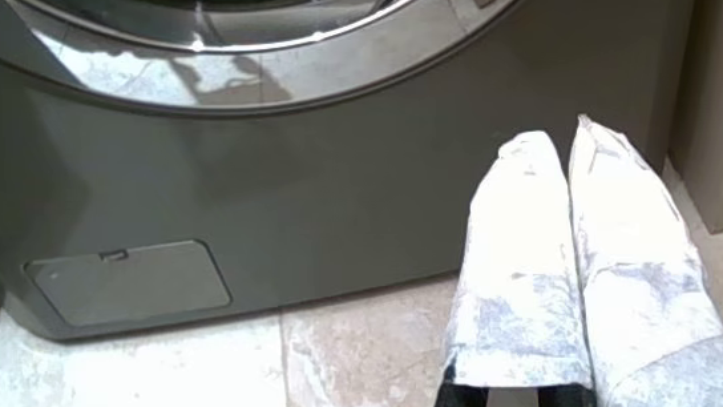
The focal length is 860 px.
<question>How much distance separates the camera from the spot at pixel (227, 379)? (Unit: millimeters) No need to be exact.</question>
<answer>879</answer>
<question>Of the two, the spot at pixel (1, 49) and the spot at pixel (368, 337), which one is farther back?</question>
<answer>spot at pixel (368, 337)</answer>
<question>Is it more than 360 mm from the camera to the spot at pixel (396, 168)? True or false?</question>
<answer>True.</answer>
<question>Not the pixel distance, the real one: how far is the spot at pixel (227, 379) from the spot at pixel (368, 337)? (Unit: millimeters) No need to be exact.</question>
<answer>144</answer>
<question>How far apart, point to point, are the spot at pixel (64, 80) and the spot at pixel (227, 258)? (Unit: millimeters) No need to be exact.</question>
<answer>249</answer>
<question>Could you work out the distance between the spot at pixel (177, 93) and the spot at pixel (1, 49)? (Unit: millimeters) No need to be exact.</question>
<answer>116</answer>
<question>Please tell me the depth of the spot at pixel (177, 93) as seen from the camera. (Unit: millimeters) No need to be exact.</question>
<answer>654</answer>
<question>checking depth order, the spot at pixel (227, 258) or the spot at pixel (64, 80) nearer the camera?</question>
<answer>spot at pixel (64, 80)</answer>
